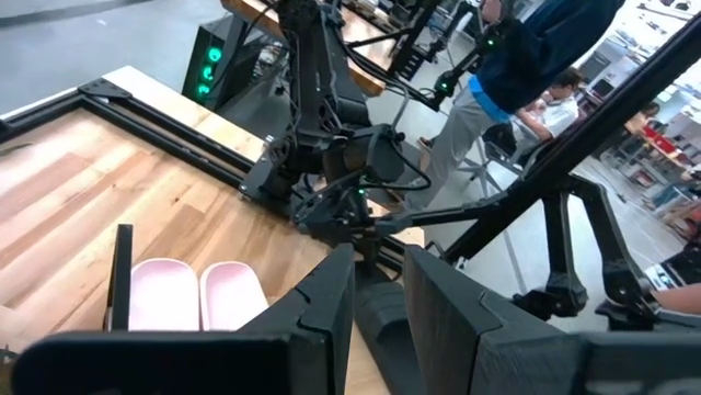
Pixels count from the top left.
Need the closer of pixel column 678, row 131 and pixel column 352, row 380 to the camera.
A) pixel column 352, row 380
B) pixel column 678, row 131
A
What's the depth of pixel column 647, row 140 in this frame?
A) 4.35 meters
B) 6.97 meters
A
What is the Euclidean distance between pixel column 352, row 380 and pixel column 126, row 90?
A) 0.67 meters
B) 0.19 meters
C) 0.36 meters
A
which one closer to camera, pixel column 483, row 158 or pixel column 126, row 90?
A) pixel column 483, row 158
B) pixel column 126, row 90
B
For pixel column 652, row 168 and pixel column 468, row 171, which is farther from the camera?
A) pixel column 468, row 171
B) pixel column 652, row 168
B
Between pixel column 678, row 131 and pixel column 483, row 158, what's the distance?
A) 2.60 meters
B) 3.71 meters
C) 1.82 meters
A
